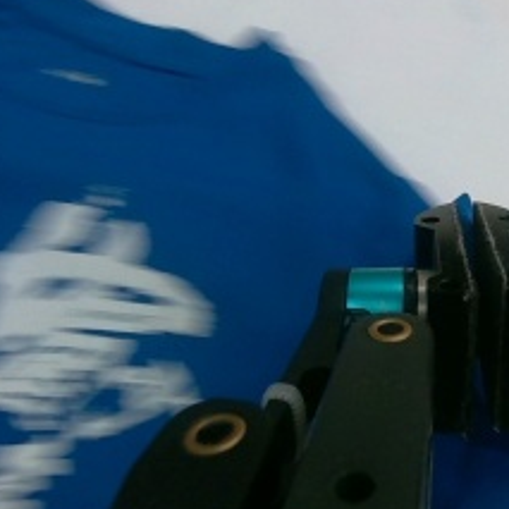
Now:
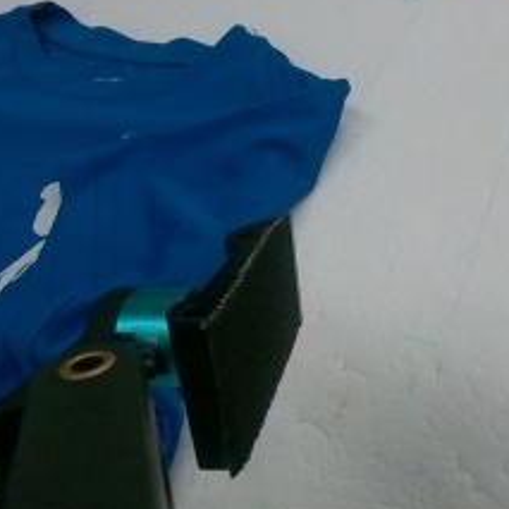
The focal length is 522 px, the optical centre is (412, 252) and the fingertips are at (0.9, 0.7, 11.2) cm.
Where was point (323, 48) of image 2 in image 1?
[374, 81]
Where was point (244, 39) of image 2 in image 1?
[272, 57]
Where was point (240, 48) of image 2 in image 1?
[270, 73]
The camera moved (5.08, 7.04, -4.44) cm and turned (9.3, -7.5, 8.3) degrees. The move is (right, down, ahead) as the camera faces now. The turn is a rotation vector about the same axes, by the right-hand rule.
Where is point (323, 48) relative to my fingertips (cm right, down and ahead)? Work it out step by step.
Match in image 1: (374, 81)
Lens distortion: small
With the camera's turn undone = (374, 81) rotated by (-9.3, 7.5, -8.3) degrees = (425, 173)
Shift in y = 173 - 48 = 125 px
Pixels from centre = 173 - 252 = -79 px
Depth = (focal length · move down - pixels from centre · move ahead) / shift = (522 · 7.04 - (-79) · (-4.44)) / 125 = (3674.88 - 350.76) / 125 = 3324.12 / 125 = 26.6 cm
Right of the camera = (x - centre x) · depth / focal length = (323 - 412) · 26.6 / 522 = -4.5 cm
Down from the camera = (y - centre y) · depth / focal length = (48 - 252) · 26.6 / 522 = -10.4 cm
From the fingertips = (right, down, depth) - fingertips = (-4.5, -10.4, 26.6) - (0.9, 0.7, 11.2) = (-5.4, -11.1, 15.4) cm
Would closing now pinch that exact spot? no
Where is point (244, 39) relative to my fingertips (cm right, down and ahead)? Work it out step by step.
Match in image 1: (272, 57)
Lens distortion: small
With the camera's turn undone = (272, 57) rotated by (-9.3, 7.5, -8.3) degrees = (329, 168)
Shift in y = 168 - 39 = 129 px
Pixels from centre = 168 - 252 = -84 px
Depth = (focal length · move down - pixels from centre · move ahead) / shift = (522 · 7.04 - (-84) · (-4.44)) / 129 = (3674.88 - 372.96) / 129 = 3301.92 / 129 = 25.6 cm
Right of the camera ≈ -8.3 cm
Down from the camera ≈ -10.6 cm
From the fingertips = (right, down, depth) - fingertips = (-8.3, -10.6, 25.6) - (0.9, 0.7, 11.2) = (-9.2, -11.3, 14.4) cm
Would closing now pinch that exact spot? no
